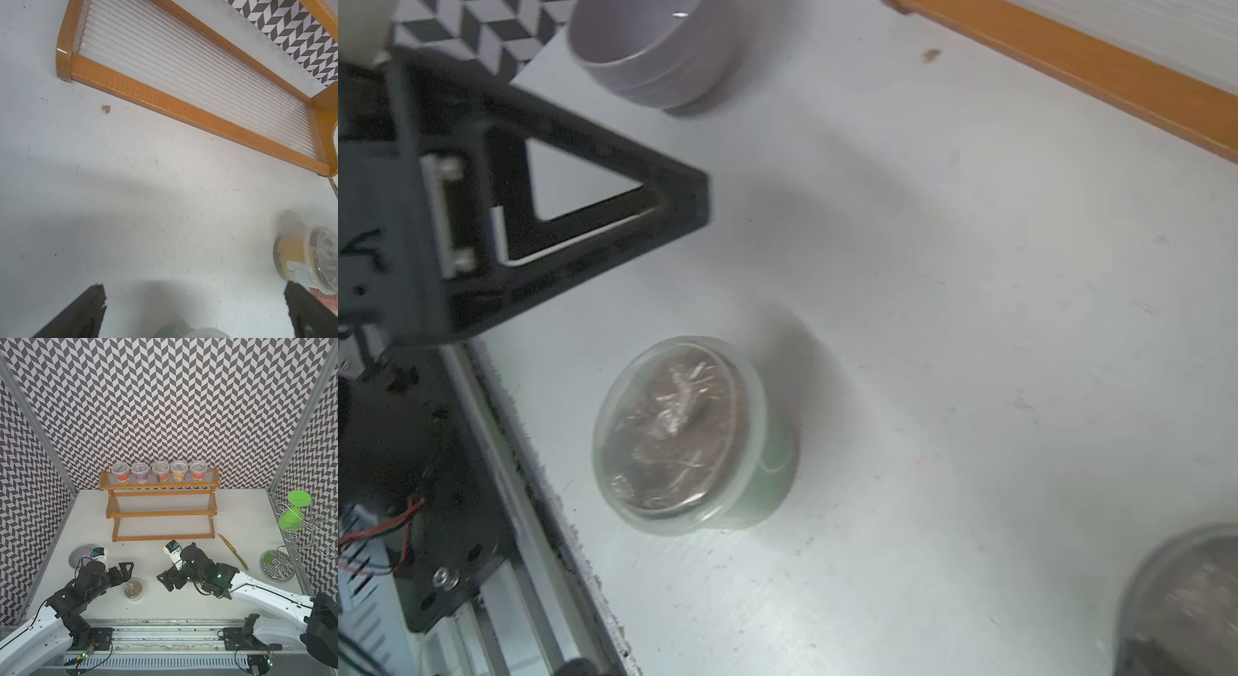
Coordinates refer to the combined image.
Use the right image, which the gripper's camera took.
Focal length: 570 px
Getting the TCP in line with the lilac bowl at 654,12 takes thirteen centimetres left and ten centimetres up.
The gap between the jaw tips and the green-sided seed container at 681,431 is about sixteen centimetres.
For the fingertips to be even with the lilac bowl at 654,12, the arm must advance forty-one centimetres.
